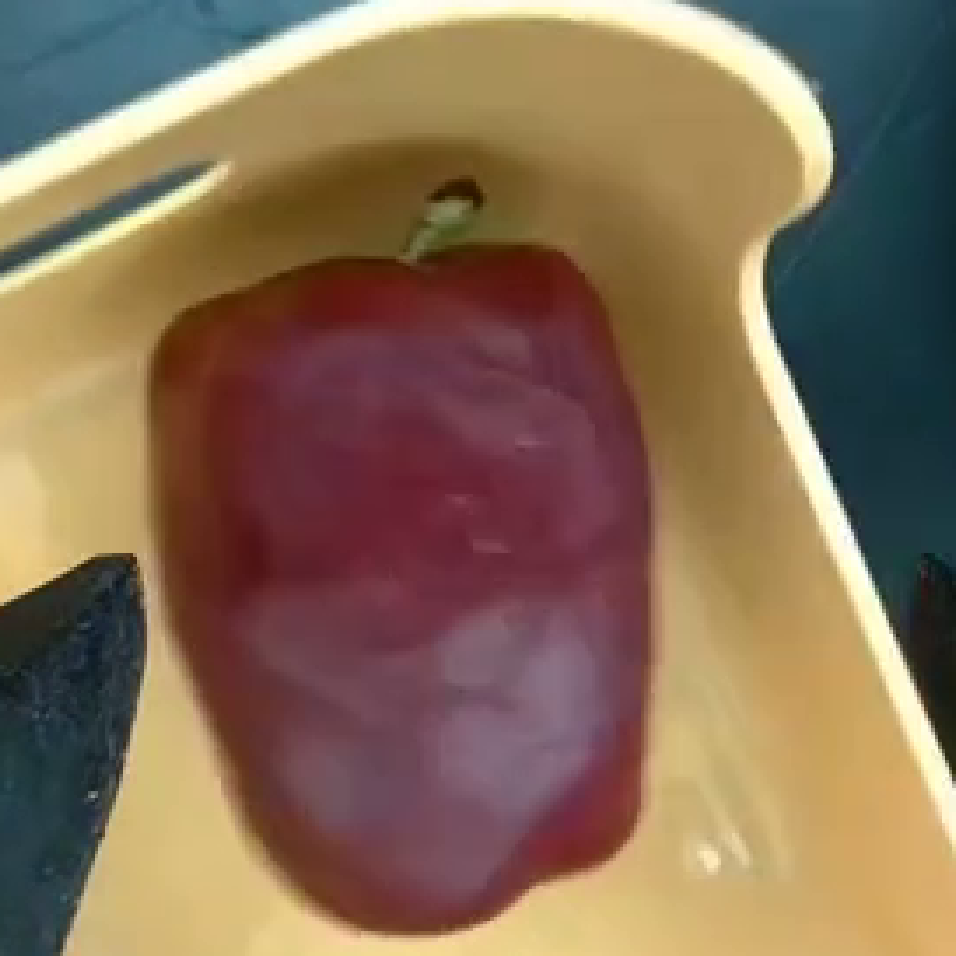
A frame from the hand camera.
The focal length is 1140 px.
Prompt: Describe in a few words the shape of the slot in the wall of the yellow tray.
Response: Long and narrow

Prompt: How far does the yellow tray located at (768,474) lie from the point of view of this shot? Answer in inches. Round it.
Response: About 5 inches from the camera.

Prompt: Width across the item located at (411,576), please. Answer in inches. Round it.
Response: It's about 2 inches across.

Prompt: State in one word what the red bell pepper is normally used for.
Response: Eating

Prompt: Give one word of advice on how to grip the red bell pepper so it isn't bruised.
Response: Gently

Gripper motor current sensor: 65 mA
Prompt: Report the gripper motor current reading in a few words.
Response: 65 mA

